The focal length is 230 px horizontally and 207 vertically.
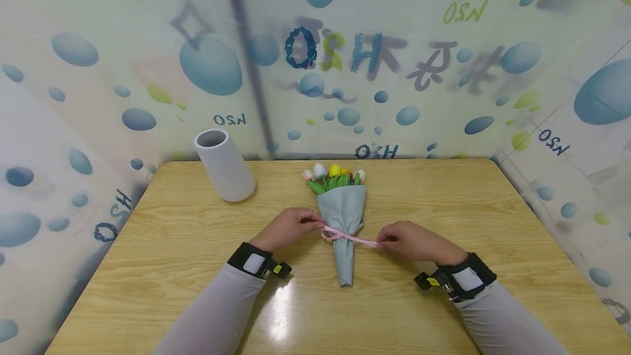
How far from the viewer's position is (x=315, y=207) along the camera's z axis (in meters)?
0.586

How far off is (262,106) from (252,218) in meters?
0.301

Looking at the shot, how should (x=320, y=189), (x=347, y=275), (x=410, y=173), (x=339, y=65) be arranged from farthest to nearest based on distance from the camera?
(x=410, y=173) → (x=320, y=189) → (x=339, y=65) → (x=347, y=275)

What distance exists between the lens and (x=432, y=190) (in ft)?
2.067

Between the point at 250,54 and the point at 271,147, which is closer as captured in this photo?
the point at 250,54

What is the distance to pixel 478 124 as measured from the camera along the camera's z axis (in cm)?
58.5

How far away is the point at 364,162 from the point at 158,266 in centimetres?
58.0

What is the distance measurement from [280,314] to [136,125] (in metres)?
1.596

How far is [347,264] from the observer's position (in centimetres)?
46.4

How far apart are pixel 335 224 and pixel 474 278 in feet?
0.855

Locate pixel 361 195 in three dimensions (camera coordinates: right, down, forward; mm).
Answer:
(98, 49, 560)

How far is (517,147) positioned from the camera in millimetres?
640

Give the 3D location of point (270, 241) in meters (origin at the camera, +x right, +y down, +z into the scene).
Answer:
(-0.089, 0.128, 0.419)

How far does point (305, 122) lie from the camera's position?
0.622 m

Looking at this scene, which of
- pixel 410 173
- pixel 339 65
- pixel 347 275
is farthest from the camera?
pixel 410 173

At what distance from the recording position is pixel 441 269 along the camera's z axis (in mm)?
398

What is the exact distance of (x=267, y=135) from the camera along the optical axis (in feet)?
2.094

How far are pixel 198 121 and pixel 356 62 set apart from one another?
416 mm

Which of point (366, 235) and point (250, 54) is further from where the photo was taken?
point (366, 235)

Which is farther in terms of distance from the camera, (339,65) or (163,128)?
(163,128)

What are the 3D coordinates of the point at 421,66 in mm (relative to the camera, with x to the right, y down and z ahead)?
(217, -263, 502)

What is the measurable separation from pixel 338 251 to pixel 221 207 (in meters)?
0.318

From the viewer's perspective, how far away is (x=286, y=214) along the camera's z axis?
0.460m
